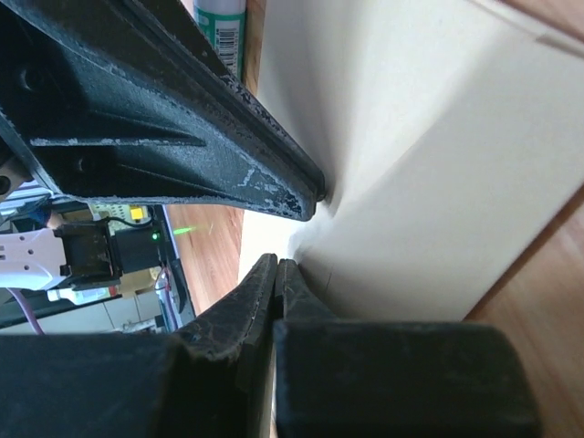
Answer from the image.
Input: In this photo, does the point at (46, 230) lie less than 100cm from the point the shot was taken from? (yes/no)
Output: Yes
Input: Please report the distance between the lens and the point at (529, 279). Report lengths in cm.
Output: Approximately 6.5cm
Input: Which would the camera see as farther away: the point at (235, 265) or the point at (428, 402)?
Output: The point at (235, 265)
